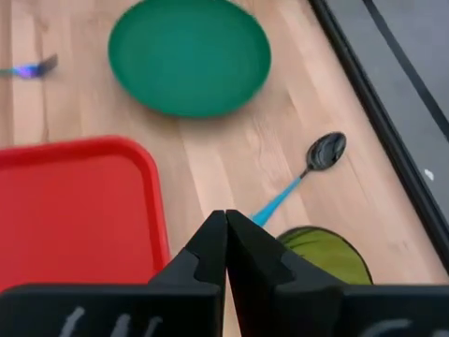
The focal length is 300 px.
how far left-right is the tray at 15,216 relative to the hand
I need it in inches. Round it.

9 in left.

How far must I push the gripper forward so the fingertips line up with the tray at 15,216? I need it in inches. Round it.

9 in.

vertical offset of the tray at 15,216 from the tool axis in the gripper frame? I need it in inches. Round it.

5 in down.

